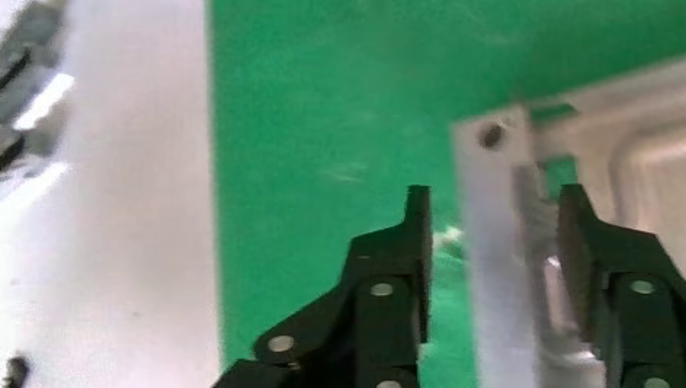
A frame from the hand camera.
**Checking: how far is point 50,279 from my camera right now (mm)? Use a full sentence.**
The estimated depth of point 50,279 from the camera is 564 millimeters.

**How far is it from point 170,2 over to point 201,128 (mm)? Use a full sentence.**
A straight line from point 170,2 to point 201,128 would be 129 millimeters long.

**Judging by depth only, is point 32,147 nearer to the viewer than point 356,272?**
no

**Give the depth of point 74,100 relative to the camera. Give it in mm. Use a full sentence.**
By my estimate, point 74,100 is 598 millimeters from the camera.

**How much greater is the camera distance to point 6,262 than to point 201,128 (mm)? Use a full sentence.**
Behind point 201,128, at a greater camera distance, sits point 6,262, by 119 millimeters.

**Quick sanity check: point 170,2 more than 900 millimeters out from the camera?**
no

